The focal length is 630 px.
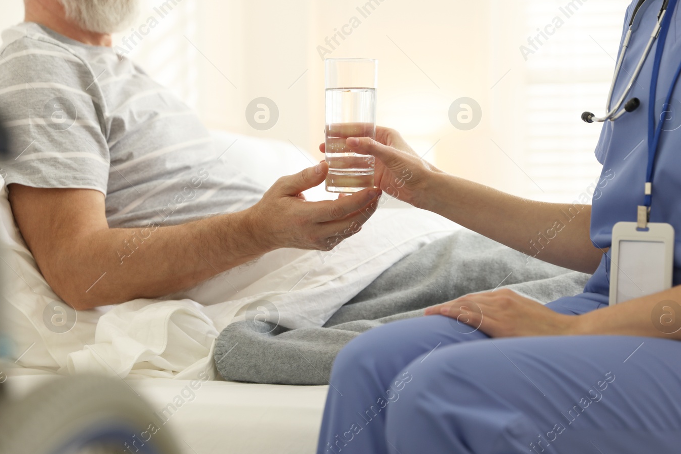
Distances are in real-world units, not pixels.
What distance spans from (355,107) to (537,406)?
1.71 ft

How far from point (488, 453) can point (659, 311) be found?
252mm

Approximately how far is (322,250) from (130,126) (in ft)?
1.68

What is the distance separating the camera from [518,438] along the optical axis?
0.58 meters

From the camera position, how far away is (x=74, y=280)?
1137 mm

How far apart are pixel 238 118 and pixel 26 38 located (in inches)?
74.1

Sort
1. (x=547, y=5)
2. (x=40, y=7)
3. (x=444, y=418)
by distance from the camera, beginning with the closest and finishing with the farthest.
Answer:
(x=444, y=418) → (x=40, y=7) → (x=547, y=5)

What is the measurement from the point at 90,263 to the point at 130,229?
0.30ft

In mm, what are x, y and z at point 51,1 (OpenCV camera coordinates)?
(-648, -507, 1420)

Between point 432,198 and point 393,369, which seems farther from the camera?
point 432,198

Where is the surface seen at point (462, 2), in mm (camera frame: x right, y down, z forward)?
(639, -1175, 3227)

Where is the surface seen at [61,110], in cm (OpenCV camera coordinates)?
(-52, -22, 118)

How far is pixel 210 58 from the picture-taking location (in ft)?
9.54

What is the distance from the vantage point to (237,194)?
1.41 metres

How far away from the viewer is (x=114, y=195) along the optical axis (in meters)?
1.28

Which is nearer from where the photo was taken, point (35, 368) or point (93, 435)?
point (93, 435)

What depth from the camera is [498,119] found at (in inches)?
129

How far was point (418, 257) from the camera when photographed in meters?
1.39

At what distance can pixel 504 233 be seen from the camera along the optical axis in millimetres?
989

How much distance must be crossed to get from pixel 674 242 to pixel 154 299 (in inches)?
35.2

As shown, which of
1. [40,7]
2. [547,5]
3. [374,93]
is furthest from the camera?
[547,5]

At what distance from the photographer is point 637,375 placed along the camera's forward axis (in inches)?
23.5

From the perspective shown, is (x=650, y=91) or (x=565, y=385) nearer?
(x=565, y=385)
